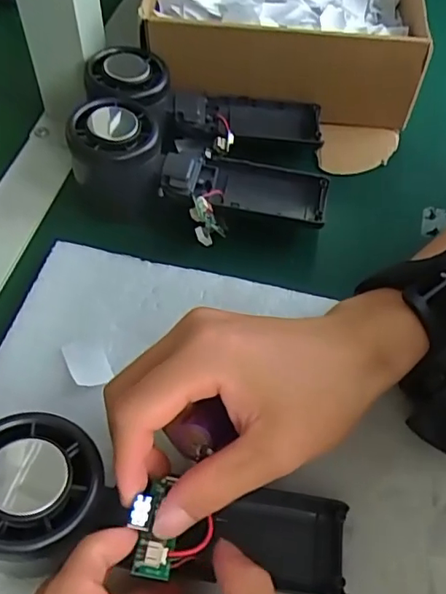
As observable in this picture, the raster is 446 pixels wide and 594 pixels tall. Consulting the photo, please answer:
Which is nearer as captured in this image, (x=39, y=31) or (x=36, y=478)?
(x=36, y=478)

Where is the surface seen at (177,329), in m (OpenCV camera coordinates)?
(-0.019, 0.013, 0.227)

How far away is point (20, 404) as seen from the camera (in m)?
0.287

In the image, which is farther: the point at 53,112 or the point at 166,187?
the point at 53,112

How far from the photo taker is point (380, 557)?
24.7 cm

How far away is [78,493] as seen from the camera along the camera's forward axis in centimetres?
21.2

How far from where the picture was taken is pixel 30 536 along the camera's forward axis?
20.0 centimetres

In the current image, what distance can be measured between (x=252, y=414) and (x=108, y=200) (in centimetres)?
20.2

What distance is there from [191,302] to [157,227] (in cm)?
6.7

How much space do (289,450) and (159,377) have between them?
58mm

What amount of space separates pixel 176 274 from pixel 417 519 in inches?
7.41

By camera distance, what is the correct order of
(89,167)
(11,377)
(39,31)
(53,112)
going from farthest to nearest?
(53,112)
(39,31)
(89,167)
(11,377)

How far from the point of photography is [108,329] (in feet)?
1.028

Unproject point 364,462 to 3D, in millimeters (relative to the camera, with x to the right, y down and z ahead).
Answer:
(72, 84, 273)

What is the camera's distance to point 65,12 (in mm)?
368

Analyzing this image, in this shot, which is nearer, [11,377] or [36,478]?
[36,478]

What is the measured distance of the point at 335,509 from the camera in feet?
0.817

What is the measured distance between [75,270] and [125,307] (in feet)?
0.138

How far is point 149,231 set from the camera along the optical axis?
36.7 cm

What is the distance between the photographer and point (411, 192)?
415 millimetres

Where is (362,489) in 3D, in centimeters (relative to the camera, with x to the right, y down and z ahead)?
(6.9, 9.5, 26.6)

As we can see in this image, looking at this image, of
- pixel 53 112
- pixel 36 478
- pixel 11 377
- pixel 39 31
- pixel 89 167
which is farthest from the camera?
pixel 53 112

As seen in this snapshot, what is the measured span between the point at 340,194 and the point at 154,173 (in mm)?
135
